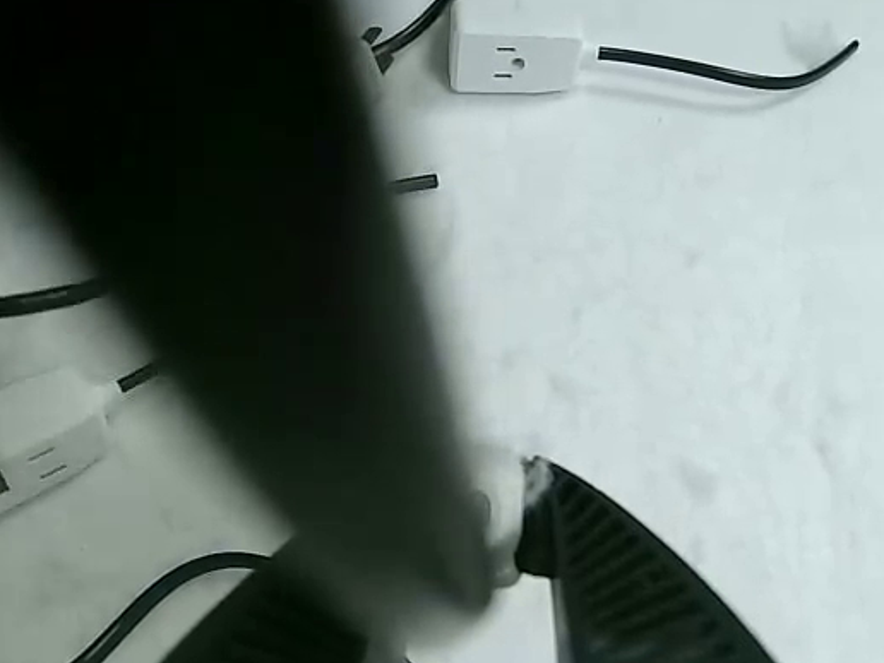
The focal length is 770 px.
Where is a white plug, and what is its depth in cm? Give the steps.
Pixel: (514, 43)
Edges: (453, 21), (579, 21)
Span in the image = 579 − 453 = 126 px
Actual span ≈ 5.0 cm
Distance = focal length × actual span ÷ span in the image = 770 × 5.0 ÷ 126 = 30.6 cm
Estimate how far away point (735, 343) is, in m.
0.27
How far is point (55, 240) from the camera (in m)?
0.25
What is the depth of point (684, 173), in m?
0.29
